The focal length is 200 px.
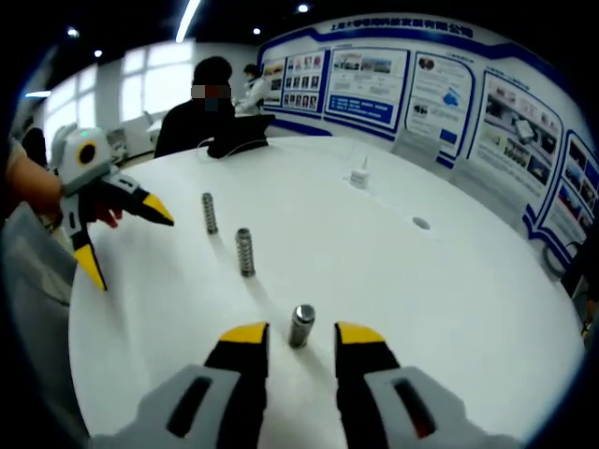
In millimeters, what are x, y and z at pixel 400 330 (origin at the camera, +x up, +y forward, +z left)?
(-101, 164, -99)

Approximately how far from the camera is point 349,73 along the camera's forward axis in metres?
1.90

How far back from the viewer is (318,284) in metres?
0.21

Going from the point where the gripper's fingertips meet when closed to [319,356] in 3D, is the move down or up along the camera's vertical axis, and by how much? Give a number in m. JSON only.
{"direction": "down", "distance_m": 0.044}

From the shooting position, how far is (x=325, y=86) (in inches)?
90.09

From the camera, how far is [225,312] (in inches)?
6.45

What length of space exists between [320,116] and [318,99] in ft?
0.93

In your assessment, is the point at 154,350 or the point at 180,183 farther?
the point at 180,183

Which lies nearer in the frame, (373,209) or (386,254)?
(386,254)

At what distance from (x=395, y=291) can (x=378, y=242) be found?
3.49 inches

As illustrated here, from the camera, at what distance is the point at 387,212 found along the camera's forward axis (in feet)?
1.17

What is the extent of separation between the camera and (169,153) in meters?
0.76

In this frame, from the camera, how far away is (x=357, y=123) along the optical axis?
2.17m

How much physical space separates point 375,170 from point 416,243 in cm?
35.5

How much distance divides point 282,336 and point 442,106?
2.18m

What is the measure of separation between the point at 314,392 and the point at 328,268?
0.14 m

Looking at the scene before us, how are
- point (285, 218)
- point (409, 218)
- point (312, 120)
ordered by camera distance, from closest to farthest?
point (285, 218), point (409, 218), point (312, 120)

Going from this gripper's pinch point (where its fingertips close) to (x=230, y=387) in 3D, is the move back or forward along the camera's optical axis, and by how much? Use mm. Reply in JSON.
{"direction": "back", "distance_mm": 76}

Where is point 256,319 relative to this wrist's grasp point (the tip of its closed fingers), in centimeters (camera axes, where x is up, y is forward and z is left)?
(-1.9, 3.9, 4.6)

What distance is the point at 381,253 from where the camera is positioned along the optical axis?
25.7 cm

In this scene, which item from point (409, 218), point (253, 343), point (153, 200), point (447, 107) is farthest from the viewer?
point (447, 107)

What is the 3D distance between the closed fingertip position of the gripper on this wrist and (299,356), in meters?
0.05

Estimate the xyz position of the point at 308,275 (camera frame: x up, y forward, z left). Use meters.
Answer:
(-0.049, 0.215, -0.006)

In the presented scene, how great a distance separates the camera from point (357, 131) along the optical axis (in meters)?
2.22

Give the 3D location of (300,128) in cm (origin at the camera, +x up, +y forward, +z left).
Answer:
(175.6, 304.7, 3.0)

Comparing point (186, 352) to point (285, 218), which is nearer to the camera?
point (186, 352)

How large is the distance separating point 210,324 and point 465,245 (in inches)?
17.77
